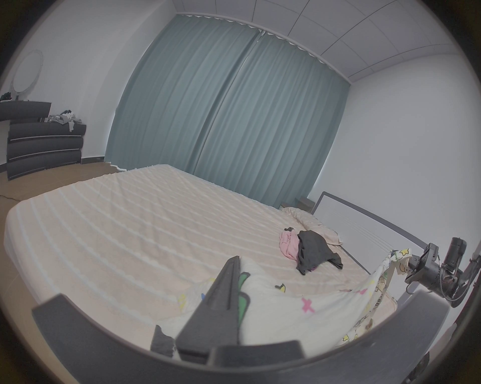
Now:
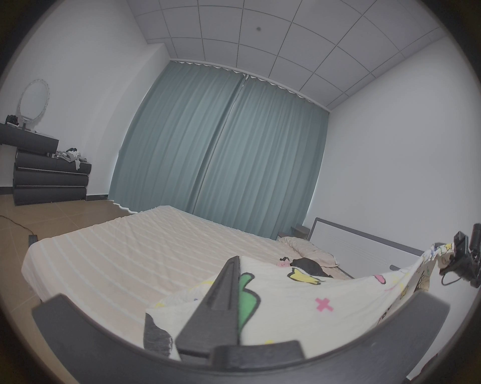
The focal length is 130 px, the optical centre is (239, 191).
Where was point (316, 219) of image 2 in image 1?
[323, 193]
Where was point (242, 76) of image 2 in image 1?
[258, 32]
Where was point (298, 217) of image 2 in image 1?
[304, 188]
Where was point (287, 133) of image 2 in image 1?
[303, 97]
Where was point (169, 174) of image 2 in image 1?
[169, 132]
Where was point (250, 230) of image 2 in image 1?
[253, 196]
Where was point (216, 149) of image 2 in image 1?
[223, 106]
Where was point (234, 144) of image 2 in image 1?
[243, 102]
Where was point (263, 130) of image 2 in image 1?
[276, 90]
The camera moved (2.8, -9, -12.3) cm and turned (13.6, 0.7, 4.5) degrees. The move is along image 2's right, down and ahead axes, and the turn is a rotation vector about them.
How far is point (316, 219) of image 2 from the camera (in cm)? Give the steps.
Same point in image 1: (323, 193)
Lens distortion: too large to triangulate
Depth ~ 165.7 cm
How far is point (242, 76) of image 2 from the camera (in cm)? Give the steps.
Same point in image 1: (258, 32)
Lens distortion: too large to triangulate
Depth ~ 183.2 cm
